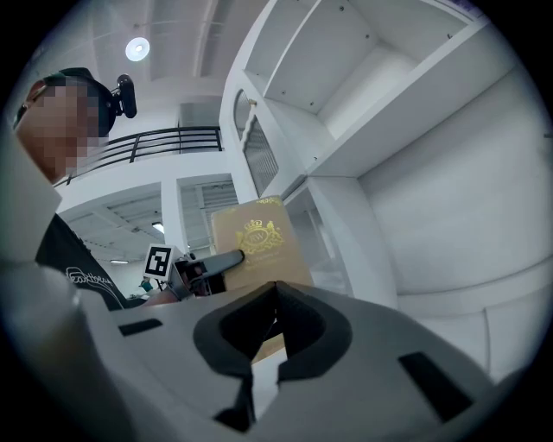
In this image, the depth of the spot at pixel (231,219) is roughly 10 in.
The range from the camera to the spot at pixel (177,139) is 74 in.
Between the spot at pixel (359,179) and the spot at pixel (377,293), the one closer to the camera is the spot at pixel (377,293).
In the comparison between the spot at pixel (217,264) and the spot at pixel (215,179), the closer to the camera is the spot at pixel (217,264).
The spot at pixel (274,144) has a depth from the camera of 12 in.
